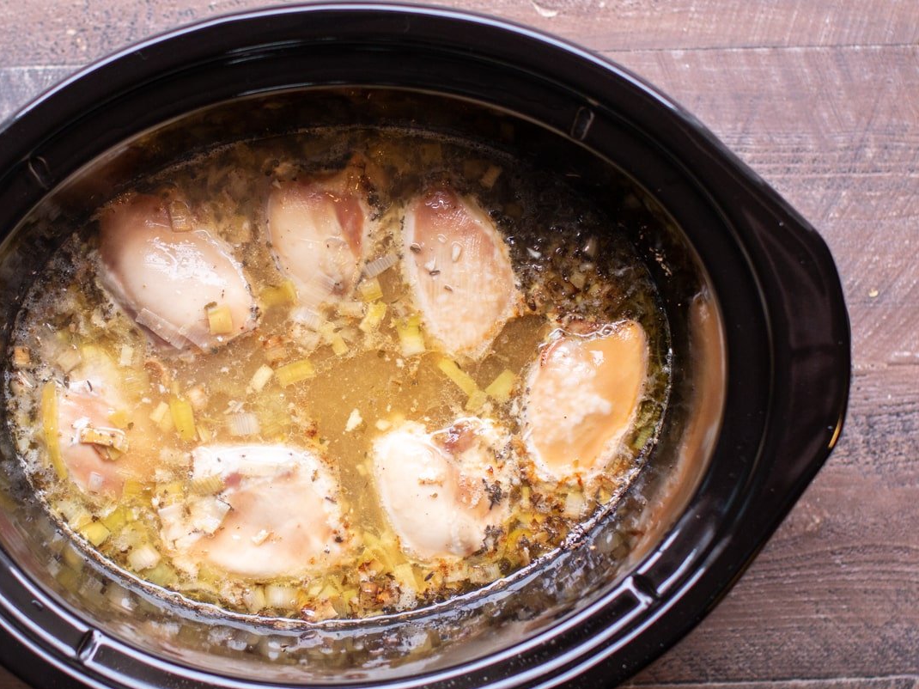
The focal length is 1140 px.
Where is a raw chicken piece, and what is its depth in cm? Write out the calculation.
Pixel: (258, 512)
Endpoints: (160, 512), (340, 515)
Apparent span = sqrt((340 - 160)^2 + (515 - 512)^2) = 180 px
Actual span ≈ 7.7 cm
Distance = focal length * actual span / apparent span = 1140 * 7.7 / 180 = 48.8 cm
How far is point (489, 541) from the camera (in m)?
0.49
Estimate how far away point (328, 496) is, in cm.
48.6
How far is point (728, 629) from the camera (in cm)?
47.8
